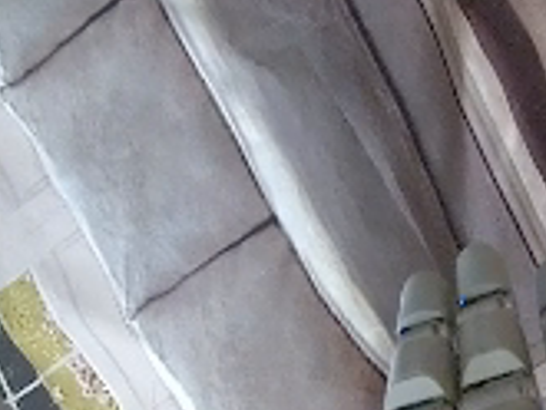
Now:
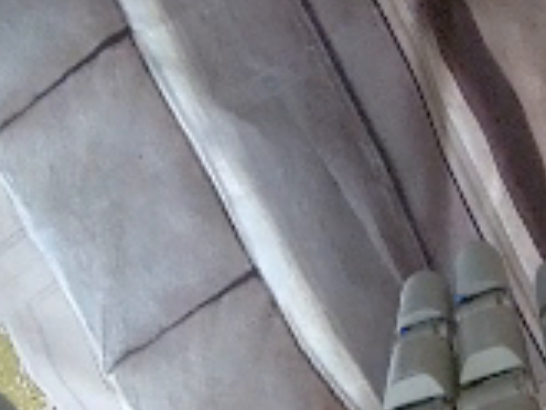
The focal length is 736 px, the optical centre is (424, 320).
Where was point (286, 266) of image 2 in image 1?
[304, 213]
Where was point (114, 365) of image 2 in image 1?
[137, 311]
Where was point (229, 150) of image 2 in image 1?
[248, 98]
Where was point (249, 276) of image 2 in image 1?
[268, 223]
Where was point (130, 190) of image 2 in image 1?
[151, 138]
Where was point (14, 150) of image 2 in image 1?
[37, 99]
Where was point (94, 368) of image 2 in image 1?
[118, 314]
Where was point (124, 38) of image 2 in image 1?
out of view
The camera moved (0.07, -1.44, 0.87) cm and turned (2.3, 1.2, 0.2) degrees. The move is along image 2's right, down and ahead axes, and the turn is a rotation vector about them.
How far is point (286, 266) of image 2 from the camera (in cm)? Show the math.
Same point in image 1: (304, 213)
Lens distortion: small, but non-square pixels can throw off triangulation
Depth by eye ≈ 53.7 cm
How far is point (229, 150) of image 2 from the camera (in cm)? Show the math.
Same point in image 1: (248, 98)
Lens distortion: small, but non-square pixels can throw off triangulation
Depth by eye ≈ 53.7 cm
